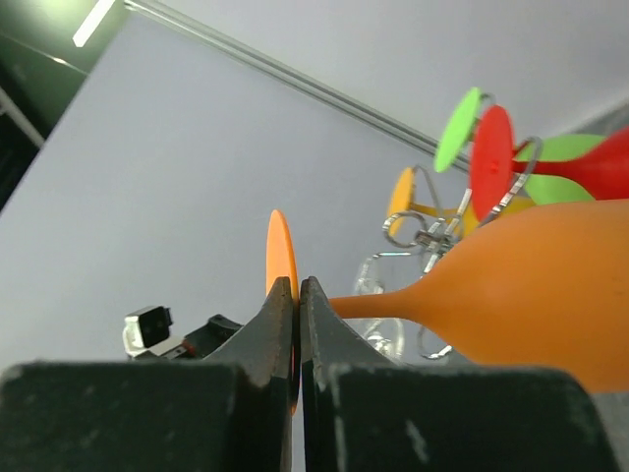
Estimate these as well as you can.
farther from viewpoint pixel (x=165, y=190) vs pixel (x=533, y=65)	pixel (x=165, y=190)
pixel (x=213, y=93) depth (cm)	94
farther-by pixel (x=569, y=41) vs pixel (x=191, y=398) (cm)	63
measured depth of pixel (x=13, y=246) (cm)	78
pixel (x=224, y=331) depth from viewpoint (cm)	51
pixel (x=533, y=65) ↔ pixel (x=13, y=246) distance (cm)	99
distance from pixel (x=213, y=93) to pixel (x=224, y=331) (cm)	62
